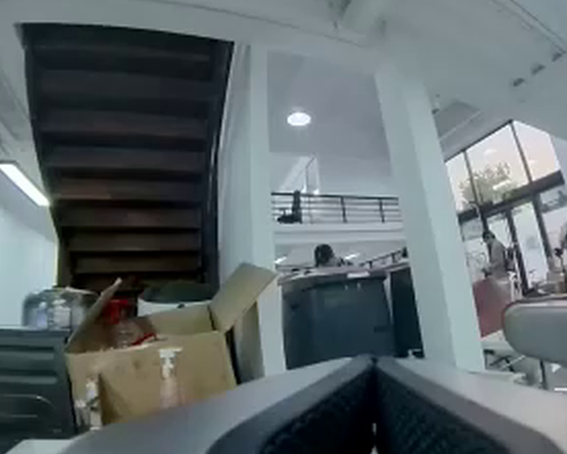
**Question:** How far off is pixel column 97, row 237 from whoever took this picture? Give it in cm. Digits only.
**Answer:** 265.8

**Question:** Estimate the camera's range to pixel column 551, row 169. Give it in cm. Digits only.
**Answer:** 474.6

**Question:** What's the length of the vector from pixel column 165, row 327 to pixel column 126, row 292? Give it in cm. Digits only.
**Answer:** 173.4

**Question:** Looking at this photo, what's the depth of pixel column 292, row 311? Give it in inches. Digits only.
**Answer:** 63.4

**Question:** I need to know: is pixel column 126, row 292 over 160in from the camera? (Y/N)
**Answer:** N

